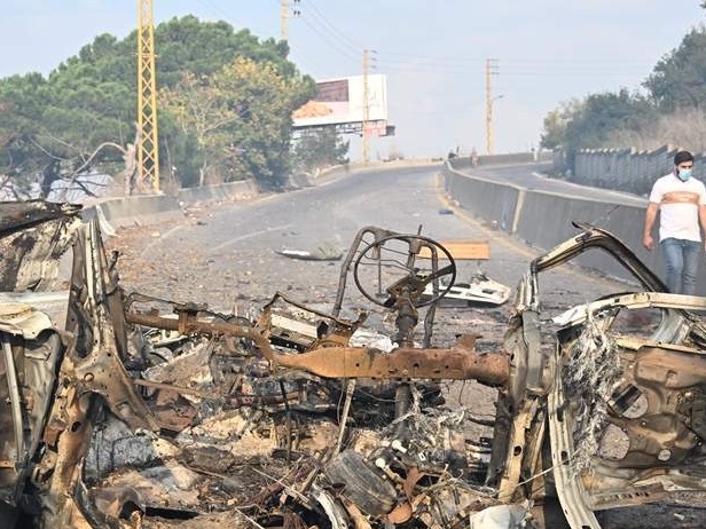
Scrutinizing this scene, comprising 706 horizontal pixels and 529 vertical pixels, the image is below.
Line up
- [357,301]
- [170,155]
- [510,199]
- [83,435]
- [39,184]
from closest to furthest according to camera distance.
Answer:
[83,435]
[357,301]
[510,199]
[39,184]
[170,155]

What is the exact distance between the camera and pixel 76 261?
5.53 m

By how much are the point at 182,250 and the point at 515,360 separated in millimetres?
19295

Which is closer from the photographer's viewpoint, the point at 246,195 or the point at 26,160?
the point at 26,160

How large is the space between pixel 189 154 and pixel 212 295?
4162cm

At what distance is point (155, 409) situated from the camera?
5.67 meters

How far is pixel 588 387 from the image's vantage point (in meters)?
5.01

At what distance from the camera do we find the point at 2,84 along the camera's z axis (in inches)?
1809

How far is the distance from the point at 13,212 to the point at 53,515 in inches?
89.9

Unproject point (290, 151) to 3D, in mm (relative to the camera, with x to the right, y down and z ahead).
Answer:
(-3723, -6719, 74296)

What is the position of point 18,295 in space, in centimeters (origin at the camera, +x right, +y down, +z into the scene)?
(-168, 16, 626)

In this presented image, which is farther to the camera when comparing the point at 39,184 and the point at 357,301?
the point at 39,184

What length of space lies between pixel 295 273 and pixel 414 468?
13787 mm

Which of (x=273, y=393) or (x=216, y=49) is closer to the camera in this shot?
(x=273, y=393)

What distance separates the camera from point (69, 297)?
5.41 meters

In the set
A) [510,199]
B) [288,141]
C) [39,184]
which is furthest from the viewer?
[288,141]

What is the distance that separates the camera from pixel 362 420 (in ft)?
19.5

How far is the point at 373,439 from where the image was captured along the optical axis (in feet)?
17.7

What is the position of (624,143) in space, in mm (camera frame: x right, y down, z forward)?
(14120, -6293, 64972)

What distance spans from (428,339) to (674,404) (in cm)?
151

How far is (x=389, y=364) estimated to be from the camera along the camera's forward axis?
4992mm

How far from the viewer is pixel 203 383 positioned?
20.4 ft

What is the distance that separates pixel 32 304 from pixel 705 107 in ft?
173
